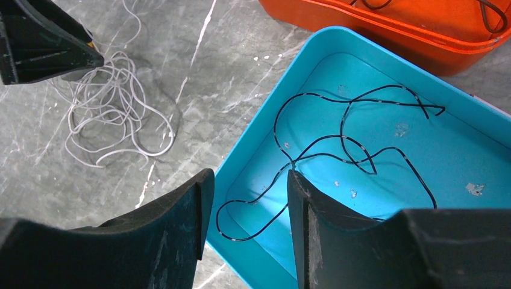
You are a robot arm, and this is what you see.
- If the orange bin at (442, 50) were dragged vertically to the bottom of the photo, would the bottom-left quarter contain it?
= no
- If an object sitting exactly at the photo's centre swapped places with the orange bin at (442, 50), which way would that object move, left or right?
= right
